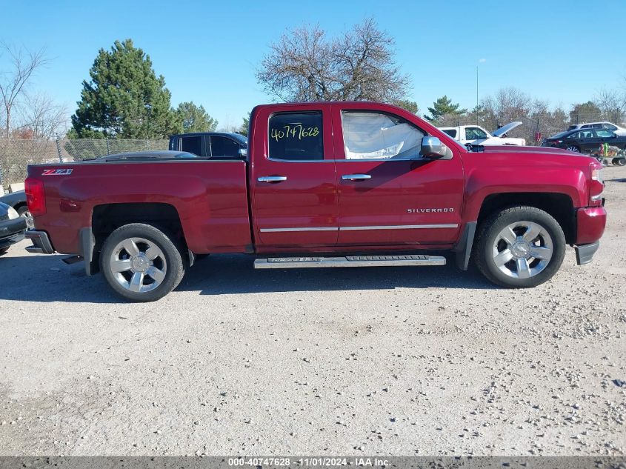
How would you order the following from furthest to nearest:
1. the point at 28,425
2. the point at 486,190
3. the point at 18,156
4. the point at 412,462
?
1. the point at 18,156
2. the point at 486,190
3. the point at 28,425
4. the point at 412,462

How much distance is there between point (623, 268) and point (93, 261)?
608 centimetres

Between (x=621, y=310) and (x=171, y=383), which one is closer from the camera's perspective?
(x=171, y=383)

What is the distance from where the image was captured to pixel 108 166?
496 cm

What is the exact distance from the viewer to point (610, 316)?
4.30 metres

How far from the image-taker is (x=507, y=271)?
512cm

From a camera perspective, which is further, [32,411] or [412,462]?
[32,411]

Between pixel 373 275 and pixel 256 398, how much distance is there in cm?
286

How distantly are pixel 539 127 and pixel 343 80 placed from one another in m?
16.4

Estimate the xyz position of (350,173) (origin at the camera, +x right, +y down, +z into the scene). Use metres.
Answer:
(0.39, -0.62, 4.92)

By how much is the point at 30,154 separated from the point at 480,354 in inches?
781

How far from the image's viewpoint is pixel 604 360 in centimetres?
351

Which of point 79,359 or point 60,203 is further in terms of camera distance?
point 60,203

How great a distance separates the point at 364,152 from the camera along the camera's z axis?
5.08 meters

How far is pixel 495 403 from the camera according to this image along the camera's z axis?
302 centimetres

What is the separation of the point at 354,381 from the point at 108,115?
3104 centimetres

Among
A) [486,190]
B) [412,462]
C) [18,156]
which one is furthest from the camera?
[18,156]

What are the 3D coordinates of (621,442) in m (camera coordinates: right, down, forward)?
(1.65, 1.12, 2.58)

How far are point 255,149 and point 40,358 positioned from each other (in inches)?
108

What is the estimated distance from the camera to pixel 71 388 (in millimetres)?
3432

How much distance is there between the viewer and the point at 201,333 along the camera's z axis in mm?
4285

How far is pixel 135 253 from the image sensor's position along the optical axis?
5133 mm

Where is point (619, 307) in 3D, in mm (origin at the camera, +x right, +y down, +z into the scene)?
(2860, 684, 4480)
